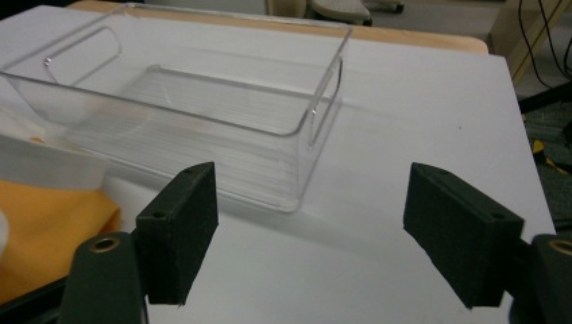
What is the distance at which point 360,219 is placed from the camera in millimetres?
210

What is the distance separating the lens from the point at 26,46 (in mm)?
442

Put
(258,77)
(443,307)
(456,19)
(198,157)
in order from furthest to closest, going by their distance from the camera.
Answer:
(456,19) > (258,77) > (198,157) > (443,307)

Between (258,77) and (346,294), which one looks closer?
(346,294)

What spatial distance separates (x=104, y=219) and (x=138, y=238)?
0.587ft

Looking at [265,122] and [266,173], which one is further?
[265,122]

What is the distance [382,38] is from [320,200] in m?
0.321

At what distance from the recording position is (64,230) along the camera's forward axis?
7.96 inches

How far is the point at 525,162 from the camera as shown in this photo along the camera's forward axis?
0.238 m

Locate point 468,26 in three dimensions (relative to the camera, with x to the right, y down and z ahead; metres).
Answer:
(1.026, -0.757, 1.628)

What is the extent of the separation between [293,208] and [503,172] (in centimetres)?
17.1

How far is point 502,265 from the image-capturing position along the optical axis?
0.069 m

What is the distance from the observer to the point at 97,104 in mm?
210

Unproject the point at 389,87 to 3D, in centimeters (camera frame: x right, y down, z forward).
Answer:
(11.3, -8.1, 31.9)

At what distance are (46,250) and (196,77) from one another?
9.23 inches

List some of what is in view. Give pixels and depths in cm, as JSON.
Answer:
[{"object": "bin", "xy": [203, 100], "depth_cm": 32.1}]

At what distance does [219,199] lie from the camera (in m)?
0.229

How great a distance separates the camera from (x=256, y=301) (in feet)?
0.576
